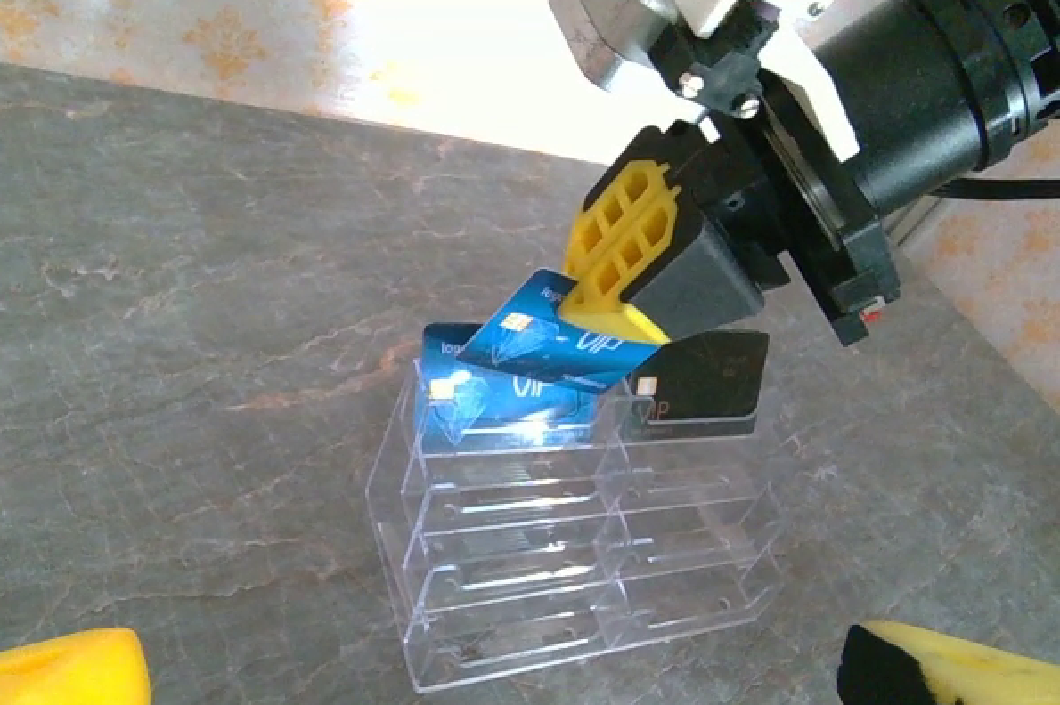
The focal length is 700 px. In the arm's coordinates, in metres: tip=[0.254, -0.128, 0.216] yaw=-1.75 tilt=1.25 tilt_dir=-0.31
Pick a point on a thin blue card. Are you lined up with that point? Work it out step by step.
Thin blue card: pixel (535, 330)
Going straight down, the gripper lands: below the picture
Error right in the picture ≈ 0.045 m
Error up in the picture ≈ 0.168 m
Picture right, in the arm's axes = (cos(yaw), sin(yaw)) = (cos(-1.75), sin(-1.75)) = (-0.178, -0.984)
Picture up, in the arm's axes = (-sin(yaw), cos(yaw)) = (0.984, -0.178)
Move = error right × picture right + error up × picture up = 0.045 × (-0.178, -0.984) + 0.168 × (0.984, -0.178) = (0.157, -0.074) m
Goal = tip + move = (0.254, -0.128) + (0.157, -0.074) = (0.411, -0.202) m
Distance to move = √(0.157² + (-0.074)²) = 0.174 m
Lined up (within 0.02 m)? 0.174 ≥ 0.02, so no
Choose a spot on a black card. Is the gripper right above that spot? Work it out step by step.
Black card: pixel (699, 383)
Going straight down, the gripper lands: below the picture
Error right in the picture ≈ 0.149 m
Error up in the picture ≈ 0.208 m
Picture right, in the arm's axes = (cos(yaw), sin(yaw)) = (cos(-1.75), sin(-1.75)) = (-0.178, -0.984)
Picture up, in the arm's axes = (-sin(yaw), cos(yaw)) = (0.984, -0.178)
Move = error right × picture right + error up × picture up = 0.149 × (-0.178, -0.984) + 0.208 × (0.984, -0.178) = (0.178, -0.184) m
Goal = tip + move = (0.254, -0.128) + (0.178, -0.184) = (0.432, -0.312) m
Distance to move = √(0.178² + (-0.184)²) = 0.256 m
Lined up (within 0.02 m)? 0.256 ≥ 0.02, so no
